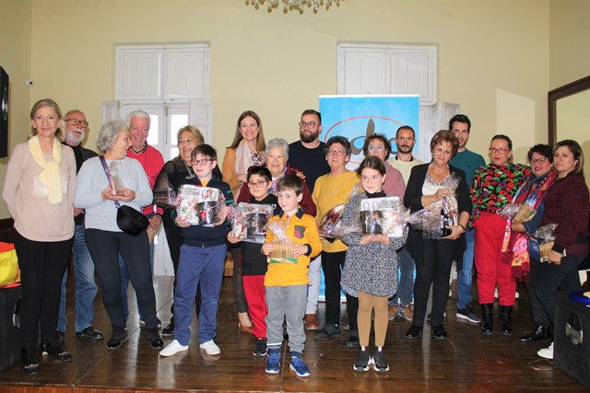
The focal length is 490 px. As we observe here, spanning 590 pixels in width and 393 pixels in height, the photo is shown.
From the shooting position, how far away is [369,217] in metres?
3.00

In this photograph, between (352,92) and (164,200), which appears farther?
(352,92)

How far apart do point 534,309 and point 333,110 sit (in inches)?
112

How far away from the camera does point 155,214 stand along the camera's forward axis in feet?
12.3

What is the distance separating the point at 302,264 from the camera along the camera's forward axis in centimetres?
309

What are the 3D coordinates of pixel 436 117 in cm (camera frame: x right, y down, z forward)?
(188, -105, 647)

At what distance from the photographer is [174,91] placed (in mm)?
6965

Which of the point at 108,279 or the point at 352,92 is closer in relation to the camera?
the point at 108,279

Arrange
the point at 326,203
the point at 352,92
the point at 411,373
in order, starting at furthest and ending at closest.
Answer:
the point at 352,92 → the point at 326,203 → the point at 411,373

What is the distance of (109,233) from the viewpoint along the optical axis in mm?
3266

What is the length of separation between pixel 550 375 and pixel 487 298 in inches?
37.9

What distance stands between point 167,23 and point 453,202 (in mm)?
4994

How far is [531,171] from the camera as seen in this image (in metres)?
4.01

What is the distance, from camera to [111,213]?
129 inches

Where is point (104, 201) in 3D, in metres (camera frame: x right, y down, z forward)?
(-1.28, 0.03, 3.27)

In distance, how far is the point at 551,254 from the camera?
3.37 m

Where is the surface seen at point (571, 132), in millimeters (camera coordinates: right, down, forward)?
(3517, -822, 6195)

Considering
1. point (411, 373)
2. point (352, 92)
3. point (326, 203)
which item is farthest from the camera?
point (352, 92)

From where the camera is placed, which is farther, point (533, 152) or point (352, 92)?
point (352, 92)

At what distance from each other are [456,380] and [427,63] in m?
5.04

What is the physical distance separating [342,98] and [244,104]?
74.1 inches

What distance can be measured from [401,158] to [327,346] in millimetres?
1775

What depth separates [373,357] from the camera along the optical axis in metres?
3.15
